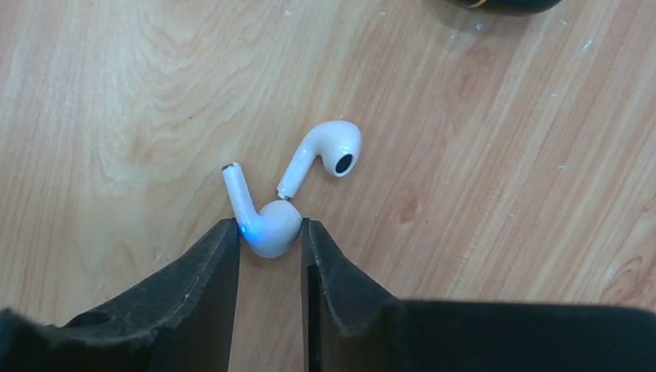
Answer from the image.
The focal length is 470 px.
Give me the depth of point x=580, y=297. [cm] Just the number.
19.1
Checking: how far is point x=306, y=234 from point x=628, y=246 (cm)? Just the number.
13.6
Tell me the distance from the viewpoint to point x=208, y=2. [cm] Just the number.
13.2
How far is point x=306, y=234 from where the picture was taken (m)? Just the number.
0.130
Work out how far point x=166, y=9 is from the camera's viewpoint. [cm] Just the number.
13.0
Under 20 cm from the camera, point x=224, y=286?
yes
